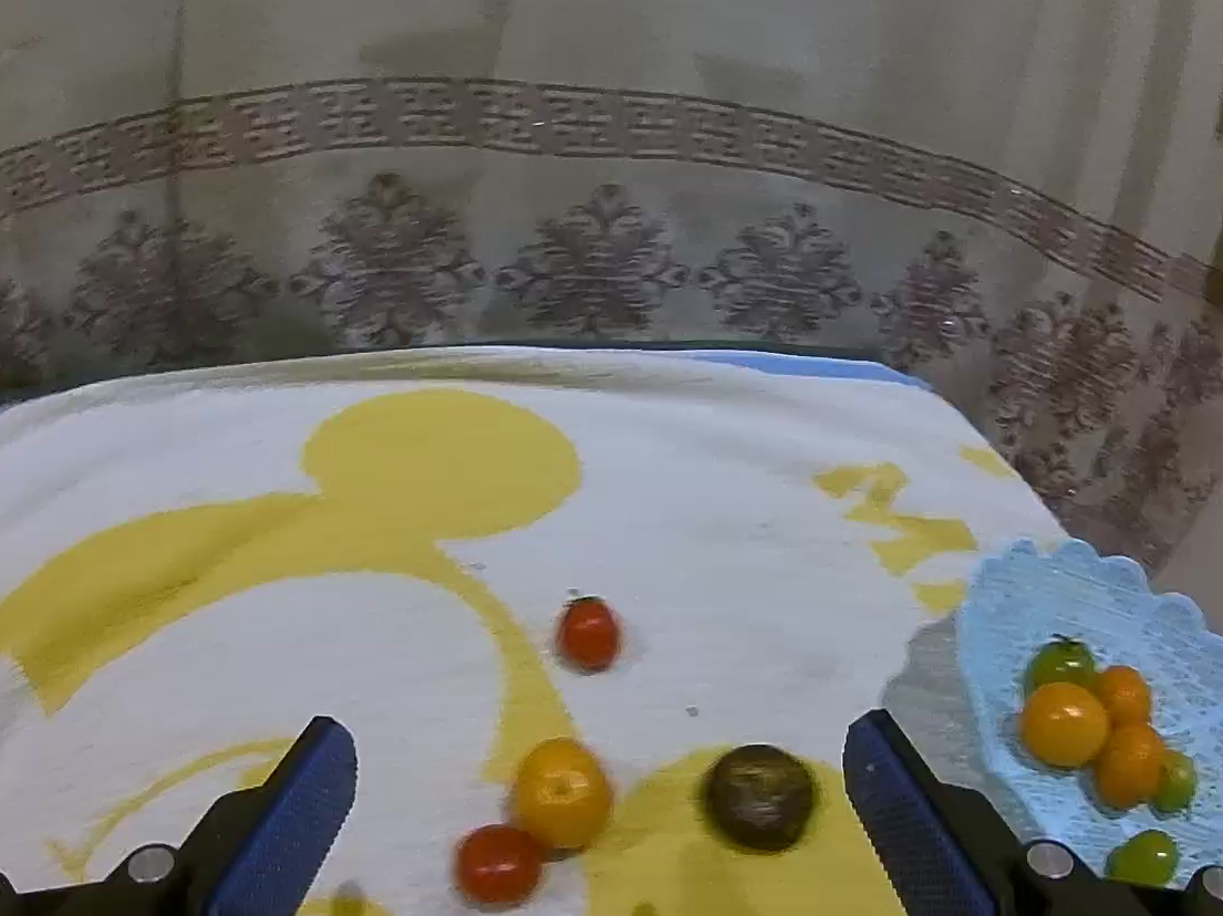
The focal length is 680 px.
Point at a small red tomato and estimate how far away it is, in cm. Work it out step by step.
Position in the image: (588, 635)
Opposite edges: (588, 596), (588, 669)
Size in the image = 669 - 596 = 73 px
Actual size ≈ 2.9 cm
Depth = focal length · actual size / size in the image = 680 · 2.9 / 73 = 27.0 cm
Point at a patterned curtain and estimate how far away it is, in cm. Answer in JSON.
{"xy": [586, 137], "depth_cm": 40.1}
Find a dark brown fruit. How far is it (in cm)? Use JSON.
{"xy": [759, 798], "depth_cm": 21.6}
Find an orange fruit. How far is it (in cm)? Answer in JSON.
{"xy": [566, 792], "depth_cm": 19.7}
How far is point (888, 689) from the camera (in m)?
0.275
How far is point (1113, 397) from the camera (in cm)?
51.8
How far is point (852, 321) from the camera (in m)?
0.549
